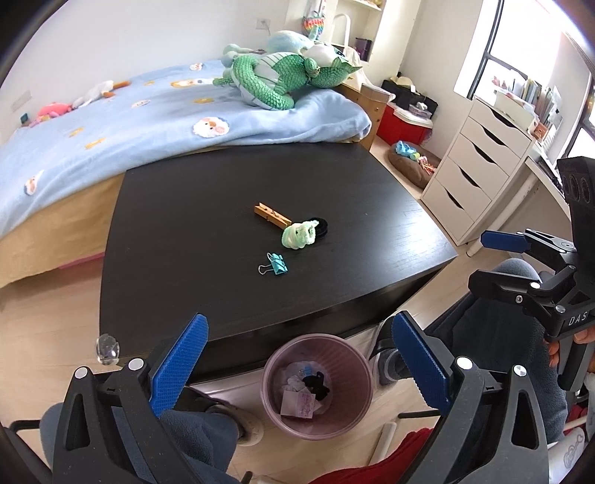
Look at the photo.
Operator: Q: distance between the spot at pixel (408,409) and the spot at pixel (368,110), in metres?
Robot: 0.866 metres
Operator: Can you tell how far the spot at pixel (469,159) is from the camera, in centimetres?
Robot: 78.4 centimetres
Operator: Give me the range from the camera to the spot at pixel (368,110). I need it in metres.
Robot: 0.516 metres
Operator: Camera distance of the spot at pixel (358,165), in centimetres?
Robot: 49.0 centimetres
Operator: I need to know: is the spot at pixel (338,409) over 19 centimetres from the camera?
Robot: Yes
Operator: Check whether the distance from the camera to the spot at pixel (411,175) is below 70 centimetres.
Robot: No
